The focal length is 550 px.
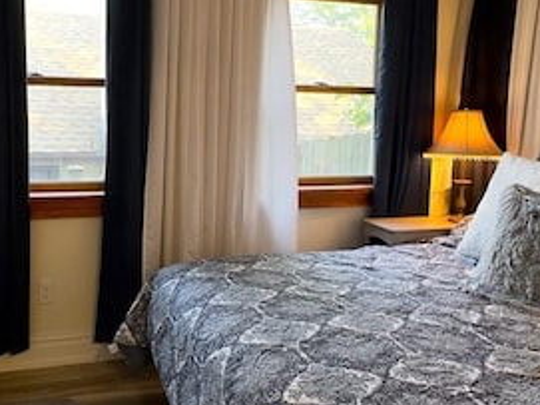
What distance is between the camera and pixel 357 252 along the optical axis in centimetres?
254

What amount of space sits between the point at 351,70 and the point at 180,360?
2.04 m

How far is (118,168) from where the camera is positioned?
252 centimetres

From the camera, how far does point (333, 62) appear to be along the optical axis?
314 centimetres

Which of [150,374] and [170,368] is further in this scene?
[150,374]

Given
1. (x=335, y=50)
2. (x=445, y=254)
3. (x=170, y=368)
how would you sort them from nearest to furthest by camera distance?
(x=170, y=368) → (x=445, y=254) → (x=335, y=50)

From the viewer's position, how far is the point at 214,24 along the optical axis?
8.52 ft

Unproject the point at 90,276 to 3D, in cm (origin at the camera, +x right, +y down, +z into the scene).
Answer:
(-90, 37, 265)

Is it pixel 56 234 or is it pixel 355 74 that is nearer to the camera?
pixel 56 234

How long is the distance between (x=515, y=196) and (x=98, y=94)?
1825 mm

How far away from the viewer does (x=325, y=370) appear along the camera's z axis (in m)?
1.36

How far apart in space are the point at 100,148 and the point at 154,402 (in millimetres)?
1201

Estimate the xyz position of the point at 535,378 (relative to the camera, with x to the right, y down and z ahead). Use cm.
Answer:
(58, 39, 140)

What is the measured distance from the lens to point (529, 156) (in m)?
3.12

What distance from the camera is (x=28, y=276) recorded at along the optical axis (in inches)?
96.5

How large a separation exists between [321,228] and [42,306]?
1.57 meters

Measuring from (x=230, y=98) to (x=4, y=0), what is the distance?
1.13 meters

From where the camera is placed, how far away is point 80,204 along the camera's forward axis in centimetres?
254

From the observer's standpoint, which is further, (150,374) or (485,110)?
(485,110)

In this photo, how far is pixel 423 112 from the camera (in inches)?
126

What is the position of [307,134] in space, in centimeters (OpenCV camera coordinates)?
(19, -39, 315)

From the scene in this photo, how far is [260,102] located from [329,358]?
163 centimetres

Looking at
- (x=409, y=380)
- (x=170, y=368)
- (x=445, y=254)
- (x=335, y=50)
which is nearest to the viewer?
(x=409, y=380)
